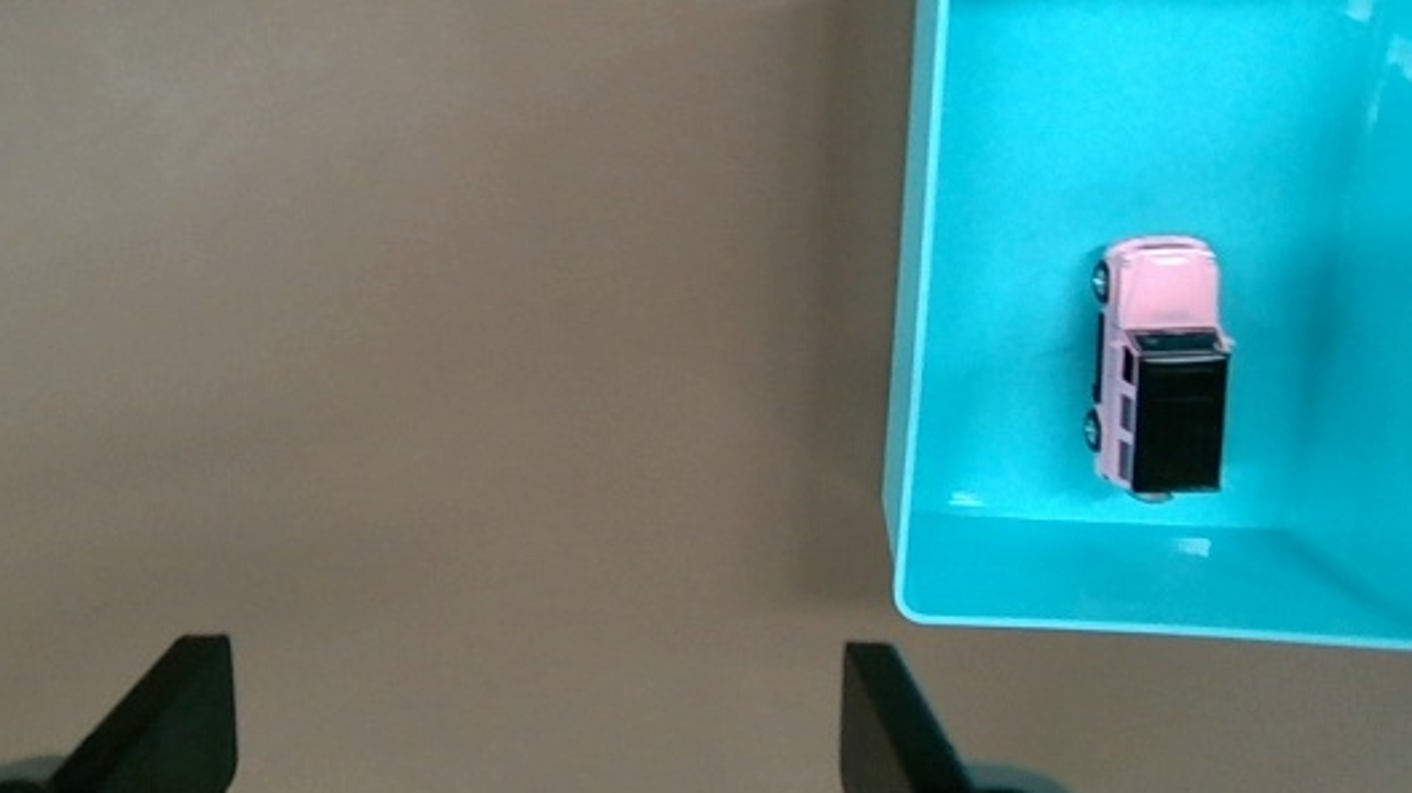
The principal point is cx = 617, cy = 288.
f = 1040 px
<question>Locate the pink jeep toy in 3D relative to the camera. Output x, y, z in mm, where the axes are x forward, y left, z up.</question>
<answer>[492, -257, -63]</answer>
